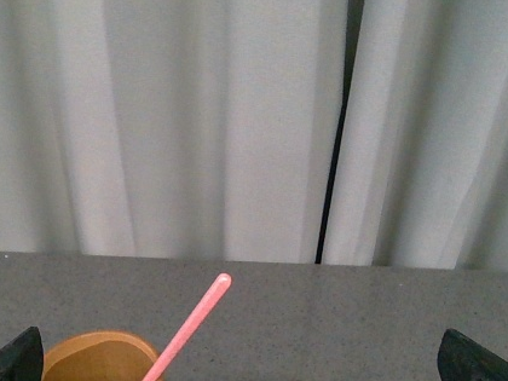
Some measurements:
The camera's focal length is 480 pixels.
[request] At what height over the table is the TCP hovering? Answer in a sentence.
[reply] The tips are 0.284 m up.
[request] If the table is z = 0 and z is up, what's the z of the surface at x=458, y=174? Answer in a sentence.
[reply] Its height is 0.132 m.
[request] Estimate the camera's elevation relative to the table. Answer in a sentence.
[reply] The camera is at 0.354 m.
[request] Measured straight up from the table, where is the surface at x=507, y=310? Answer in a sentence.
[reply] Its height is 0.000 m.
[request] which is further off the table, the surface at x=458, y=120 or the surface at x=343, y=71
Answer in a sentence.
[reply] It's the surface at x=343, y=71.
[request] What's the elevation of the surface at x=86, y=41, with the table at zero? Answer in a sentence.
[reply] Its height is 0.279 m.
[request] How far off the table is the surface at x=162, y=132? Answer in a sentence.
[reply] It's 0.175 m up.
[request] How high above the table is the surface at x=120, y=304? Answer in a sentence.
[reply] Its height is 0.000 m.
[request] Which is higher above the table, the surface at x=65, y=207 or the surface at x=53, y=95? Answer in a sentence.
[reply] The surface at x=53, y=95 is higher.
